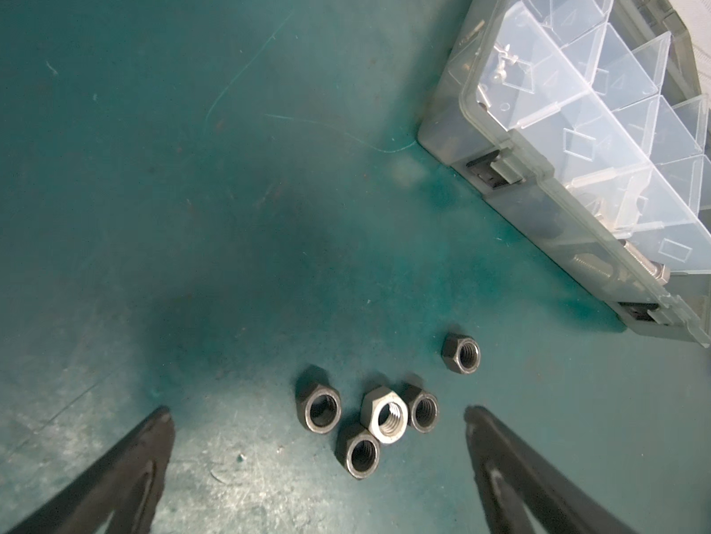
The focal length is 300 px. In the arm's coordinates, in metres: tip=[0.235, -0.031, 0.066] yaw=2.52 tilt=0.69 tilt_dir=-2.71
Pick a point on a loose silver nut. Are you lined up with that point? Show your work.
Loose silver nut: at (386, 418)
Going straight down, the gripper lands at: (269, 382)
Error right in the image ~ 0.069 m
Error up in the image ~ -0.026 m
Image right, in the arm's axes = (cos(yaw), sin(yaw)) = (cos(2.52), sin(2.52)) = (-0.813, 0.582)
Image up, in the arm's axes = (-sin(yaw), cos(yaw)) = (-0.582, -0.813)
Move = error right * image right + error up * image up = 0.069 * (-0.813, 0.582) + (-0.026) * (-0.582, -0.813) = (-0.041, 0.061) m
Target = tip + move = (0.235, -0.031) + (-0.041, 0.061) = (0.194, 0.030) m
Length of the move = sqrt((-0.041)**2 + 0.061**2) = 0.073 m
Lined up (within 0.02 m)? 0.073 >= 0.02, so no
